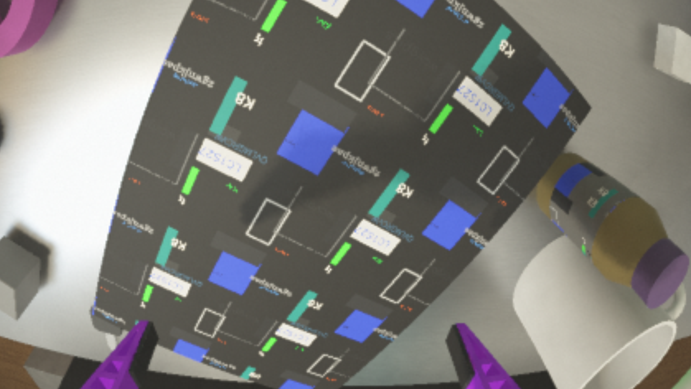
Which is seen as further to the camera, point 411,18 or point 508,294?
point 508,294

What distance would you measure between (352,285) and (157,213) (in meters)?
0.098

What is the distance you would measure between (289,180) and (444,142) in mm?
65

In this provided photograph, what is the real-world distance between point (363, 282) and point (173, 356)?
17.4 cm

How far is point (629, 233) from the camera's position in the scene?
123 millimetres

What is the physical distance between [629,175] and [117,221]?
313 mm

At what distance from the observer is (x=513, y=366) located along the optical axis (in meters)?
0.275

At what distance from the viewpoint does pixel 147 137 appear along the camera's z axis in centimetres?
12.5

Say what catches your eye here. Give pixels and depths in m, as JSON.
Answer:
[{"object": "mug", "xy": [591, 327], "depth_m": 0.153}, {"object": "book", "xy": [325, 157], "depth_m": 0.138}, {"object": "key", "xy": [106, 328], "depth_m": 0.207}, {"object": "bottle", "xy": [612, 228], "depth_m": 0.131}, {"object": "block", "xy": [9, 277], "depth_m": 0.149}]

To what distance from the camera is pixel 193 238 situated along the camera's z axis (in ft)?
0.484

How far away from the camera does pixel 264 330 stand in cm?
17.7

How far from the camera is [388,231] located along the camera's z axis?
0.156m

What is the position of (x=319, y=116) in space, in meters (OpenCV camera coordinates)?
(-0.010, -0.030, 0.130)

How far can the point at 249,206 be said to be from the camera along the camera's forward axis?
144 mm

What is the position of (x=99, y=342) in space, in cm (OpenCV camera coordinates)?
(-19.8, 11.6, 21.8)

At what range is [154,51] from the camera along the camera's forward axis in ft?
0.459
